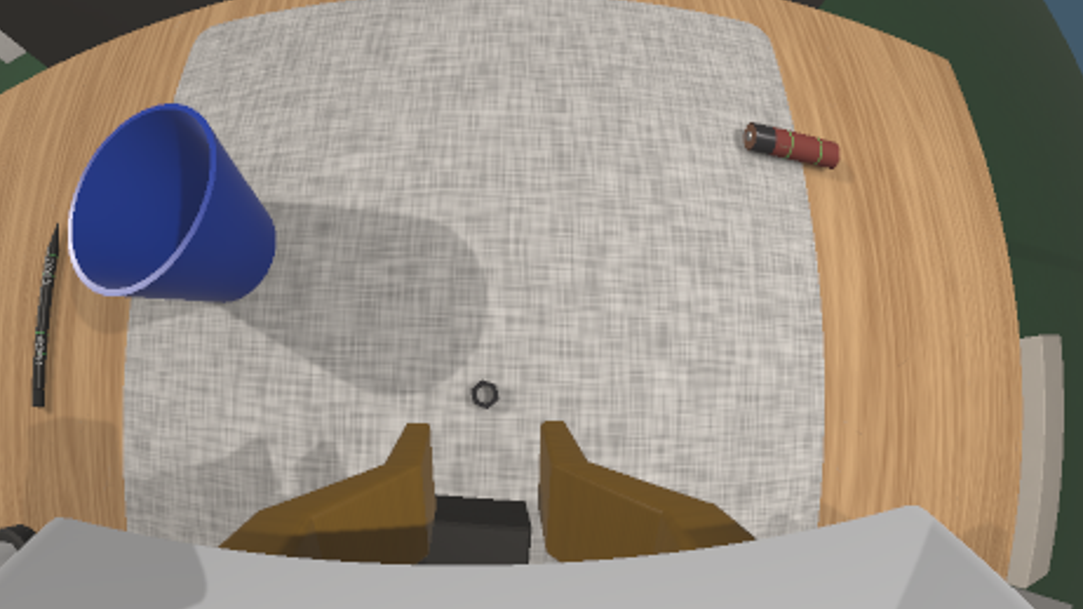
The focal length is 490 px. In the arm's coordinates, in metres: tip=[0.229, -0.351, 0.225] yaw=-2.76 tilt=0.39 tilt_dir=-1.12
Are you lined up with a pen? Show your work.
Pen: at (43, 320)
Where the gripper would land: (493, 430)
Error right in the image: about -0.318 m
Error up in the image: about 0.063 m
Image right, in the arm's axes = (cos(yaw), sin(yaw)) = (cos(-2.76), sin(-2.76)) = (-0.928, -0.372)
Image up, in the arm's axes = (-sin(yaw), cos(yaw)) = (0.372, -0.928)
Move = error right * image right + error up * image up = -0.318 * (-0.928, -0.372) + 0.063 * (0.372, -0.928) = (0.319, 0.060) m
Goal = tip + move = (0.229, -0.351) + (0.319, 0.060) = (0.548, -0.291) m
Distance to move = sqrt(0.319^2 + 0.060^2) = 0.325 m
Lined up (within 0.02 m)? 0.325 >= 0.02, so no
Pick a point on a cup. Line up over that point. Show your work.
Cup: at (160, 205)
Where the gripper would land: (493, 430)
Error right in the image: about -0.182 m
Error up in the image: about 0.118 m
Image right, in the arm's axes = (cos(yaw), sin(yaw)) = (cos(-2.76), sin(-2.76)) = (-0.928, -0.372)
Image up, in the arm's axes = (-sin(yaw), cos(yaw)) = (0.372, -0.928)
Move = error right * image right + error up * image up = -0.182 * (-0.928, -0.372) + 0.118 * (0.372, -0.928) = (0.213, -0.042) m
Goal = tip + move = (0.229, -0.351) + (0.213, -0.042) = (0.442, -0.393) m
Distance to move = sqrt(0.213^2 + (-0.042)^2) = 0.217 m
Lined up to begin with (within 0.02 m)? 0.217 >= 0.02, so no
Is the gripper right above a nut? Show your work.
Nut: at (475, 398)
Where the gripper would land: (493, 430)
Error right in the image: about -0.009 m
Error up in the image: about 0.016 m
Image right, in the arm's axes = (cos(yaw), sin(yaw)) = (cos(-2.76), sin(-2.76)) = (-0.928, -0.372)
Image up, in the arm's axes = (-sin(yaw), cos(yaw)) = (0.372, -0.928)
Move = error right * image right + error up * image up = -0.009 * (-0.928, -0.372) + 0.016 * (0.372, -0.928) = (0.014, -0.012) m
Goal = tip + move = (0.229, -0.351) + (0.014, -0.012) = (0.243, -0.363) m
Distance to move = sqrt(0.014^2 + (-0.012)^2) = 0.018 m
Lined up (within 0.02 m)? 0.018 < 0.02, so yes
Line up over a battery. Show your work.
Battery: at (790, 144)
Where the gripper would land: (493, 430)
Error right in the image: about 0.179 m
Error up in the image: about 0.160 m
Image right, in the arm's axes = (cos(yaw), sin(yaw)) = (cos(-2.76), sin(-2.76)) = (-0.928, -0.372)
Image up, in the arm's axes = (-sin(yaw), cos(yaw)) = (0.372, -0.928)
Move = error right * image right + error up * image up = 0.179 * (-0.928, -0.372) + 0.160 * (0.372, -0.928) = (-0.107, -0.215) m
Goal = tip + move = (0.229, -0.351) + (-0.107, -0.215) = (0.122, -0.566) m
Distance to move = sqrt((-0.107)^2 + (-0.215)^2) = 0.240 m
Lined up to begin with (within 0.02 m)? 0.240 >= 0.02, so no
